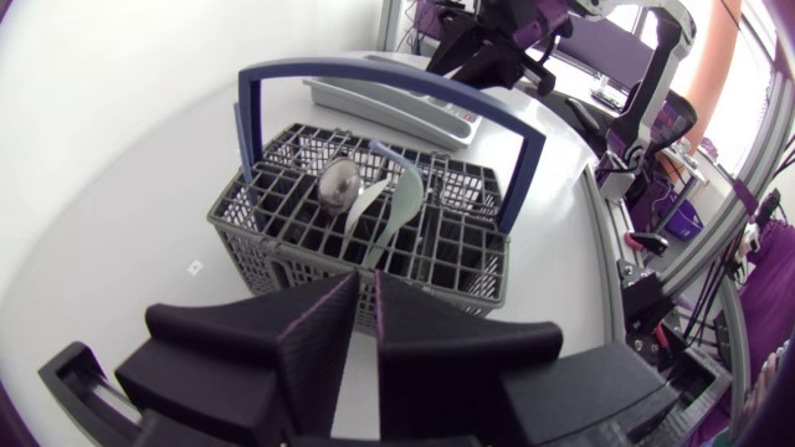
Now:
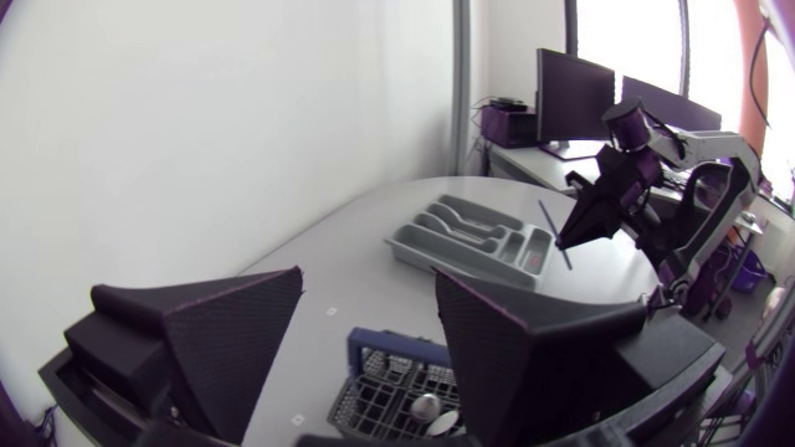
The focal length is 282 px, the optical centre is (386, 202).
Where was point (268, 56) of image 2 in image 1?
out of view
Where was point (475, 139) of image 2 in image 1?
[406, 31]
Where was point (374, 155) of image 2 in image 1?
[299, 26]
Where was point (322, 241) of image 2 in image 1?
hidden
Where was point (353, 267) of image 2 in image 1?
[268, 114]
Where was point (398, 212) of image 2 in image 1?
hidden
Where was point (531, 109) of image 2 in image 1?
[469, 7]
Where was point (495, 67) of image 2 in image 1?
out of view
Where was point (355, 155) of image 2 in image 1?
[280, 22]
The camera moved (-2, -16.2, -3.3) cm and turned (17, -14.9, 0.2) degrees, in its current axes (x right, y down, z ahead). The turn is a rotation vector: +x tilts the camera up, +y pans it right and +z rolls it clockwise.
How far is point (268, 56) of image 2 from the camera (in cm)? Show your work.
Same point in image 1: out of view, so can't triangulate
Estimated depth: about 55.0 cm
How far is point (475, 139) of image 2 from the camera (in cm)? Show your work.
Same point in image 1: (406, 31)
Lens distortion: too large to triangulate
Estimated depth: about 160.0 cm
